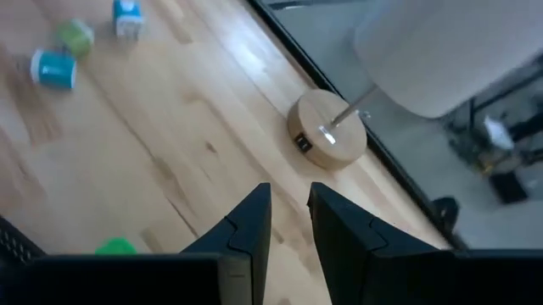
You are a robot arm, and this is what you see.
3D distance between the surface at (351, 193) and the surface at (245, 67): 27cm
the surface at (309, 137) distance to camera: 42cm
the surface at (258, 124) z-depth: 42cm
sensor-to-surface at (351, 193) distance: 45cm
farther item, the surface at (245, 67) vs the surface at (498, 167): the surface at (498, 167)
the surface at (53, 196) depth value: 26cm
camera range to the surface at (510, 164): 294cm
